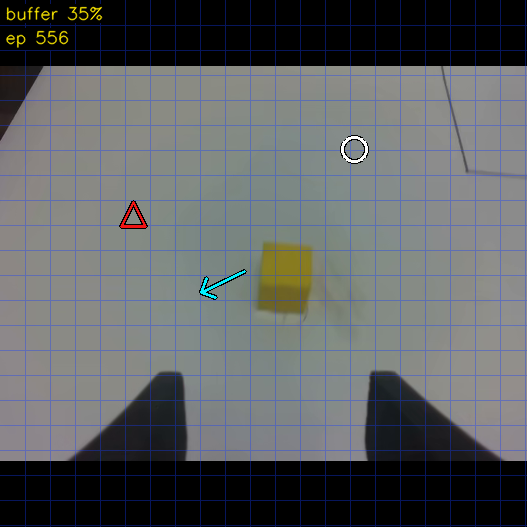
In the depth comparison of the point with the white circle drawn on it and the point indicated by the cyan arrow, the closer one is the point indicated by the cyan arrow.
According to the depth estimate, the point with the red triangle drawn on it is 44.9 centimeters from the camera.
